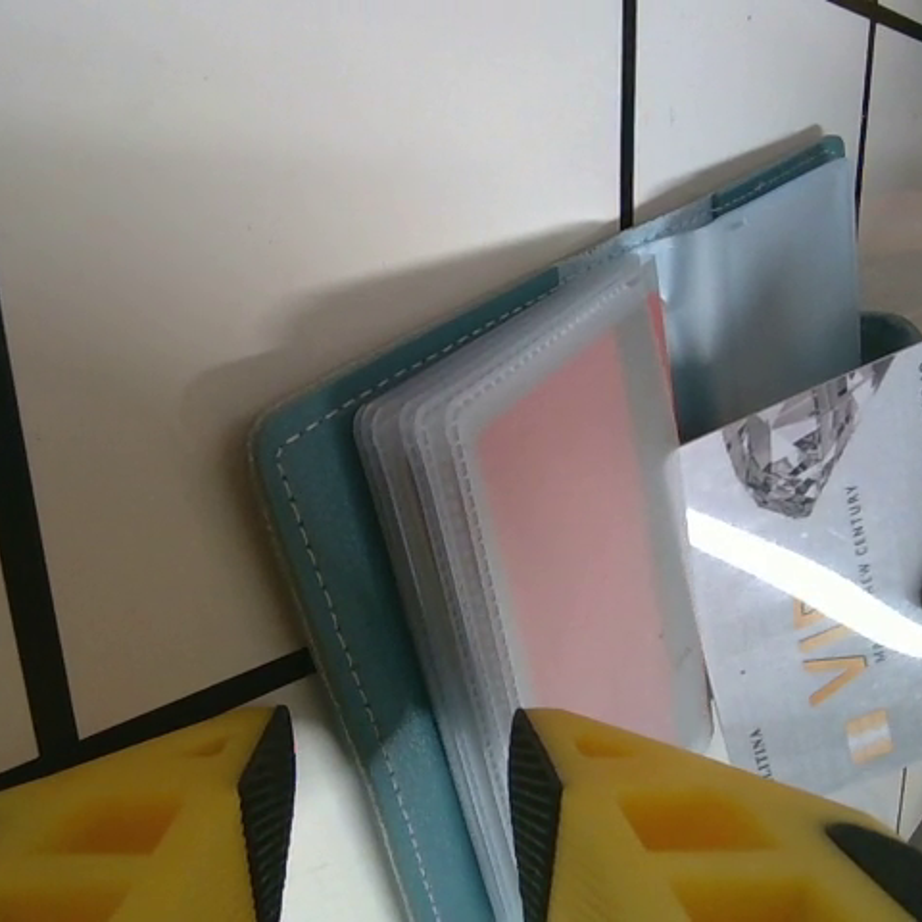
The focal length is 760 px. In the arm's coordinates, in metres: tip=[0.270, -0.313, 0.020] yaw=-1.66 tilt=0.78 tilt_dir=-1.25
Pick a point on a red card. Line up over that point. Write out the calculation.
Red card: at (577, 540)
Going straight down, the gripper lands at: (391, 736)
Gap right in the image: about 0.026 m
Gap up in the image: about 0.022 m
Image right, in the arm's axes = (cos(yaw), sin(yaw)) = (cos(-1.66), sin(-1.66)) = (-0.089, -0.996)
Image up, in the arm's axes = (-sin(yaw), cos(yaw)) = (0.996, -0.089)
Move = gap right * image right + gap up * image up = 0.026 * (-0.089, -0.996) + 0.022 * (0.996, -0.089) = (0.020, -0.028) m
New position = tip + move = (0.270, -0.313) + (0.020, -0.028) = (0.290, -0.341) m
Distance to move = sqrt(0.020^2 + (-0.028)^2) = 0.034 m
Already lined up (within 0.02 m)? 0.034 >= 0.02, so no
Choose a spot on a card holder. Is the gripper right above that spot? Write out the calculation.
Card holder: at (327, 577)
Going straight down, the gripper lands at: (391, 736)
Gap right in the image: about -0.009 m
Gap up in the image: about 0.023 m
Image right, in the arm's axes = (cos(yaw), sin(yaw)) = (cos(-1.66), sin(-1.66)) = (-0.089, -0.996)
Image up, in the arm's axes = (-sin(yaw), cos(yaw)) = (0.996, -0.089)
Move = gap right * image right + gap up * image up = -0.009 * (-0.089, -0.996) + 0.023 * (0.996, -0.089) = (0.024, 0.007) m
New position = tip + move = (0.270, -0.313) + (0.024, 0.007) = (0.294, -0.306) m
Distance to move = sqrt(0.024^2 + 0.007^2) = 0.025 m
Lined up (within 0.02 m)? 0.025 >= 0.02, so no
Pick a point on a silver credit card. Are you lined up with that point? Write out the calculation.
Silver credit card: at (826, 577)
Going straight down, the gripper lands at: (391, 736)
Gap right in the image: about 0.087 m
Gap up in the image: about 0.007 m
Image right, in the arm's axes = (cos(yaw), sin(yaw)) = (cos(-1.66), sin(-1.66)) = (-0.089, -0.996)
Image up, in the arm's axes = (-sin(yaw), cos(yaw)) = (0.996, -0.089)
Move = gap right * image right + gap up * image up = 0.087 * (-0.089, -0.996) + 0.007 * (0.996, -0.089) = (-0.001, -0.087) m
New position = tip + move = (0.270, -0.313) + (-0.001, -0.087) = (0.269, -0.400) m
Distance to move = sqrt((-0.001)^2 + (-0.087)^2) = 0.087 m
Lined up (within 0.02 m)? 0.087 >= 0.02, so no
